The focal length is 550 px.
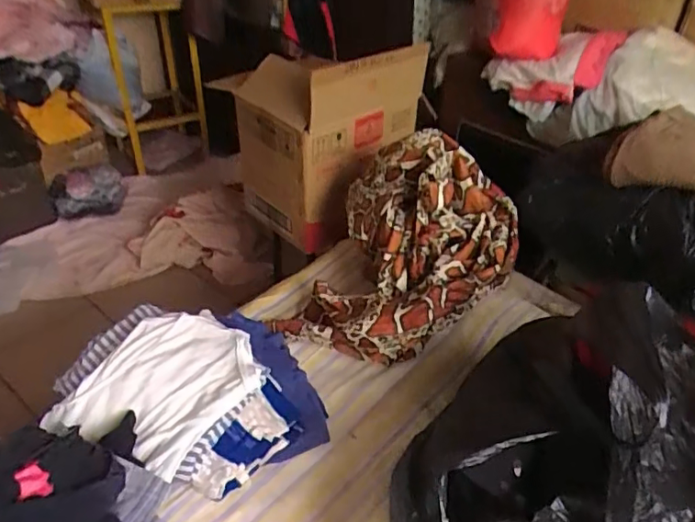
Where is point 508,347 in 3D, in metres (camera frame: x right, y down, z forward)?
(0.226, 0.122, 0.756)

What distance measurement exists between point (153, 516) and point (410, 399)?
39.9cm

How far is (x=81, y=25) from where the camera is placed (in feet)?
5.64

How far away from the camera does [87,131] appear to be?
1.89m

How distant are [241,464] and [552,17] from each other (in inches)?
53.47

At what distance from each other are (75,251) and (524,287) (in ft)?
4.64

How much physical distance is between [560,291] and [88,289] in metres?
1.37

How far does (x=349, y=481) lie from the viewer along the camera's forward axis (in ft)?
2.57

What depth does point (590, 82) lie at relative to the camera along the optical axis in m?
1.30

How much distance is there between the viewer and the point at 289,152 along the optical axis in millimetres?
1060

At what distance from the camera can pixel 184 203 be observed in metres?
1.81

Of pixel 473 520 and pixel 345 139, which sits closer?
pixel 473 520

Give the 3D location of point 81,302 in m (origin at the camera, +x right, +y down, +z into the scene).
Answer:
(-0.769, 0.122, 1.668)

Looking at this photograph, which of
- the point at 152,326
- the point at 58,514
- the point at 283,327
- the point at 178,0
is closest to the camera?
the point at 58,514

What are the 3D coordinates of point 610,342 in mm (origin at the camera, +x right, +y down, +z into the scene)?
(288, 89, 579)

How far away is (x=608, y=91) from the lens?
48.09 inches

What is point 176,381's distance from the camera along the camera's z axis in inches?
31.69

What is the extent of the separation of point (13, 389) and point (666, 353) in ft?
5.06

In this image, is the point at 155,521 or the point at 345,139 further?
the point at 345,139

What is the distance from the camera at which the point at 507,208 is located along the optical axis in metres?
0.92

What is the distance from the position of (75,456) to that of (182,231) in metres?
1.13

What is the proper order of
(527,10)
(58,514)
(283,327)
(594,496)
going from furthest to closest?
(527,10)
(283,327)
(58,514)
(594,496)

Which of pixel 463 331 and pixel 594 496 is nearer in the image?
pixel 594 496
